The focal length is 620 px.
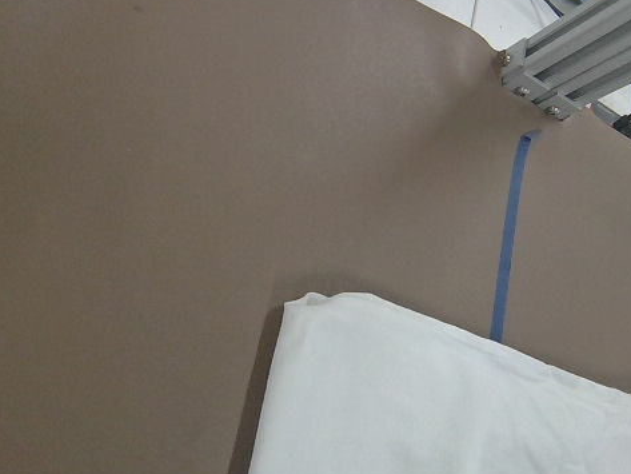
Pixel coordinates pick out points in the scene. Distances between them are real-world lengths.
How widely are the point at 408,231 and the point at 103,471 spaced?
21.4cm

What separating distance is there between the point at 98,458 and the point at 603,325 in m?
0.351

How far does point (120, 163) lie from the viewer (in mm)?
314

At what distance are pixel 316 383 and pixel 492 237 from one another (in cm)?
16.8

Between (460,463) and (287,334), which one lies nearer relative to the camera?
(287,334)

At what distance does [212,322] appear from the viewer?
1.044 feet

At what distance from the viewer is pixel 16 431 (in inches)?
10.60

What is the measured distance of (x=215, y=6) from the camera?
1.180 feet

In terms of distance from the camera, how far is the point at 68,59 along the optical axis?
31.4 centimetres

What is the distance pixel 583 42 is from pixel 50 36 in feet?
1.048

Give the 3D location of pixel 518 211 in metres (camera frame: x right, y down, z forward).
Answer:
(0.144, -0.018, 0.435)

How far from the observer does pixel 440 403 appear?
369mm

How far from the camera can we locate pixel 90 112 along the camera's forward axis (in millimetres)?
313

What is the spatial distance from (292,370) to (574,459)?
21.1cm

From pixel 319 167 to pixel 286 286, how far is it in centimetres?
7.5

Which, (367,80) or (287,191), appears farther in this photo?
(367,80)

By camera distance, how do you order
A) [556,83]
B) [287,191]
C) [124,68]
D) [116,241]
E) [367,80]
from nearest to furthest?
[116,241] < [124,68] < [287,191] < [367,80] < [556,83]

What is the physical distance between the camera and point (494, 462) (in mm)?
376

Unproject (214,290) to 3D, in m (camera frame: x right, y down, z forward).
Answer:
(-0.052, 0.027, 0.322)

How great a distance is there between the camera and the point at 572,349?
431 mm

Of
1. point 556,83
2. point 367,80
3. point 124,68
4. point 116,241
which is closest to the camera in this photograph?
point 116,241

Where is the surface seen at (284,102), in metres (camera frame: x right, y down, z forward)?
(-0.018, -0.080, 0.367)

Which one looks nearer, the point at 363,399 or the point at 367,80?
the point at 363,399
